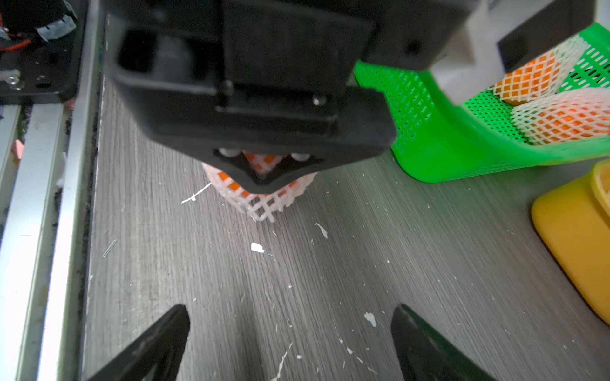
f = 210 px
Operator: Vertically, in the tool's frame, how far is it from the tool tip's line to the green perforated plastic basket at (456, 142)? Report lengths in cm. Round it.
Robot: Up: 5 cm.
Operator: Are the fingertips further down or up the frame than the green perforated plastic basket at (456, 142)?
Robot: Down.
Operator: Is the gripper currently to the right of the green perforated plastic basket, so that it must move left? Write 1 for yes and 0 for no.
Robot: 0
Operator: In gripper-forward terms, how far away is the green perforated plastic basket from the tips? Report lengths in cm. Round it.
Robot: 11 cm.
